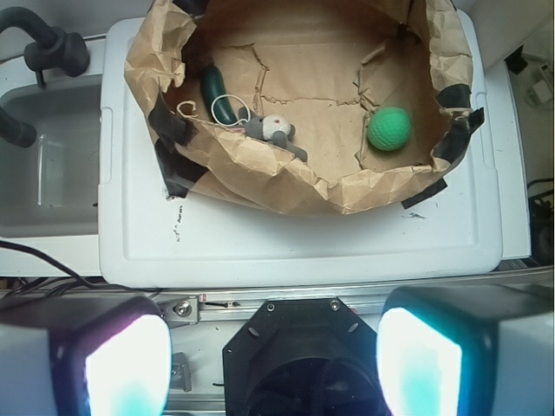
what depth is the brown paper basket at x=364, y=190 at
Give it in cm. About 19.0 cm.
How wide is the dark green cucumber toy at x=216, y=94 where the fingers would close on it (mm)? About 24 mm across.
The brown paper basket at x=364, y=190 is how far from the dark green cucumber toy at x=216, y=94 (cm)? Roughly 17.5 cm.
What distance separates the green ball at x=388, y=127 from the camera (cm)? Roughly 27.0 cm from the viewpoint.
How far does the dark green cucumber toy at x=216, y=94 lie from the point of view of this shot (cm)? It's about 27.8 cm away.
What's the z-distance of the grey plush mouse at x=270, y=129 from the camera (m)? Depth: 0.253 m.
